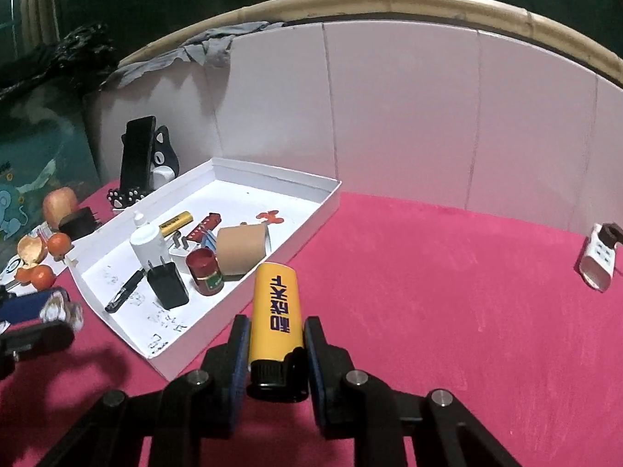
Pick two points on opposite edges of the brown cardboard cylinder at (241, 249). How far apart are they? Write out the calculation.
True size: about 5.1 cm
Endpoints: (216, 252), (269, 247)
Size in pixels = sqrt((269 - 216)^2 + (252 - 247)^2) = 53 px
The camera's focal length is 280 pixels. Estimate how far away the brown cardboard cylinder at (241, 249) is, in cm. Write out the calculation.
Depth = focal length * true size / size in pixels = 280 * 5.1 / 53 = 26.9 cm
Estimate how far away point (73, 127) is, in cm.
48.4
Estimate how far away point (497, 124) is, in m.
0.247
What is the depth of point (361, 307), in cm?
24.2
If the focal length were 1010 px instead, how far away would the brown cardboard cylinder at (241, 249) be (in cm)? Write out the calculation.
Depth = focal length * true size / size in pixels = 1010 * 5.1 / 53 = 97.2 cm
